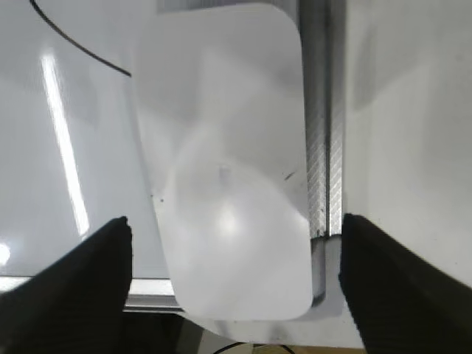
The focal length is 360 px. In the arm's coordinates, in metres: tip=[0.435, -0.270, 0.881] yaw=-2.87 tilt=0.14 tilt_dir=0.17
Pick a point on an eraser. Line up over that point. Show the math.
Eraser: pixel (229, 169)
Where the gripper would land: (239, 212)
Gap right in the picture ≈ -0.005 m
Gap up in the picture ≈ 0.017 m
Picture right, in the arm's axes = (cos(yaw), sin(yaw)) = (cos(-2.87), sin(-2.87)) = (-0.963, -0.268)
Picture up, in the arm's axes = (-sin(yaw), cos(yaw)) = (0.268, -0.963)
Move = gap right × picture right + gap up × picture up = -0.005 × (-0.963, -0.268) + 0.017 × (0.268, -0.963) = (0.009, -0.015) m
New position = tip + move = (0.435, -0.270) + (0.009, -0.015) = (0.444, -0.285) m
Length of the move = √(0.009² + (-0.015)²) = 0.017 m
Already lined up (within 0.02 m)? 0.017 < 0.02, so yes
